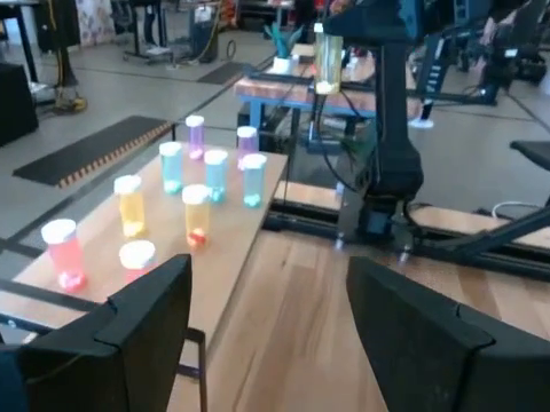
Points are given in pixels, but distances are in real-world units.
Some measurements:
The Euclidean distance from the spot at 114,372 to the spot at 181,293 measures 0.04 m.
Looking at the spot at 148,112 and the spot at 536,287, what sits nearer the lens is the spot at 536,287.
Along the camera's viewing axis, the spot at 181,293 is 0.09 m out.
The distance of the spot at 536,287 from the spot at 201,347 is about 0.57 m.
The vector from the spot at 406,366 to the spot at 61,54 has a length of 5.22 m.
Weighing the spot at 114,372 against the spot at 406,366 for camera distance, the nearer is the spot at 114,372.
